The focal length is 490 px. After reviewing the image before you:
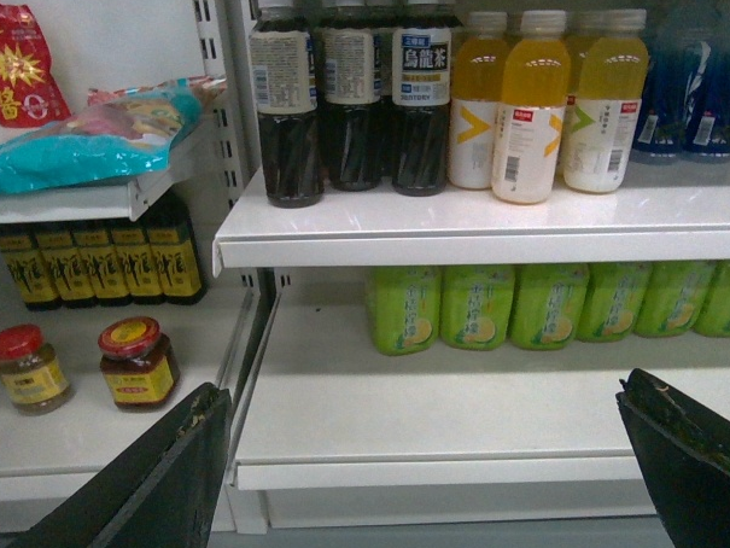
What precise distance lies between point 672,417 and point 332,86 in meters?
0.509

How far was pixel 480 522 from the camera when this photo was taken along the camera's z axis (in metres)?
0.680

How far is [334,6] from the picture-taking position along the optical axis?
1.673 feet

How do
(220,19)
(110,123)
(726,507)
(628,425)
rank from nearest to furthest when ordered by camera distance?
(726,507), (628,425), (110,123), (220,19)

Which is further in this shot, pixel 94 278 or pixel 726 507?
pixel 94 278

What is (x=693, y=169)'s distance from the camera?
632 mm

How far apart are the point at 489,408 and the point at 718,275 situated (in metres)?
0.393

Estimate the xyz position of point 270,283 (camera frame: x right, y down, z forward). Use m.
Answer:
(-0.173, 0.016, 0.898)

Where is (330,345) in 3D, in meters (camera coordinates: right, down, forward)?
(-0.054, 0.110, 0.743)

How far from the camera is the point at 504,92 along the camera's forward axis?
0.491 metres

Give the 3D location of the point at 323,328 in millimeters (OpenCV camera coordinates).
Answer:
(-66, 88, 782)

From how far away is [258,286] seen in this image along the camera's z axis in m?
0.884

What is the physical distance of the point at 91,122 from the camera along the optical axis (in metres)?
0.476

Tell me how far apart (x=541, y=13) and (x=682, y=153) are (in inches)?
14.14

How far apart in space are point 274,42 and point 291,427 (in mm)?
438

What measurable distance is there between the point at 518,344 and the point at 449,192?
281 millimetres

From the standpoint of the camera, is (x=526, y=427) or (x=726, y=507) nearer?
(x=726, y=507)

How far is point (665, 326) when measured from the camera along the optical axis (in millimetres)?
711

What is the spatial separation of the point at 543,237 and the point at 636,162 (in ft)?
0.996

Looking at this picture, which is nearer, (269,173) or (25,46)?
(269,173)

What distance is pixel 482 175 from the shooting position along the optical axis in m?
0.555

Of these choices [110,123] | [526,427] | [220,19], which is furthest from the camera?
[220,19]

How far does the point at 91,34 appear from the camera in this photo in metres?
0.697
